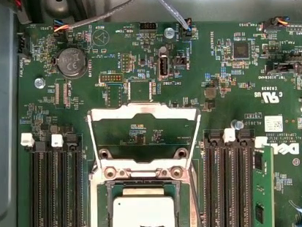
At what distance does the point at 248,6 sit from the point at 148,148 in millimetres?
135

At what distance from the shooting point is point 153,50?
0.692 feet

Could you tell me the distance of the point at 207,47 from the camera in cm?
21.3

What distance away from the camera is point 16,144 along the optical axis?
0.670 feet

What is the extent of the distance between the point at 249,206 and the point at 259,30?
12.6 centimetres

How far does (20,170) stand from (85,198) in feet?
0.169

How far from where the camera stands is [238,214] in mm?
204

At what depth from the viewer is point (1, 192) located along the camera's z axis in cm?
18.6

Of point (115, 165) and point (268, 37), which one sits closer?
point (115, 165)

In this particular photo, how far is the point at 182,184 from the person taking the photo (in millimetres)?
207

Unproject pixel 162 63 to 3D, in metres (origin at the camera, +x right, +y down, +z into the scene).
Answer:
(0.008, -0.034, 0.200)

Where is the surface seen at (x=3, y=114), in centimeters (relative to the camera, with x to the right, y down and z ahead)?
(-10.0, 0.1, 19.1)

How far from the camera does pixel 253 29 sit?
0.703 ft

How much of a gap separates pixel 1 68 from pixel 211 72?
0.146 m

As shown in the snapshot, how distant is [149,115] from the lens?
0.206 m

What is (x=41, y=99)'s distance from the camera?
20.6 cm

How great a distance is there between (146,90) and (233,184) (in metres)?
0.091

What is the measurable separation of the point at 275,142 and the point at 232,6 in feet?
0.360

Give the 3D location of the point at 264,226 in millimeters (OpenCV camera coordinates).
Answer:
(72, 72, 185)
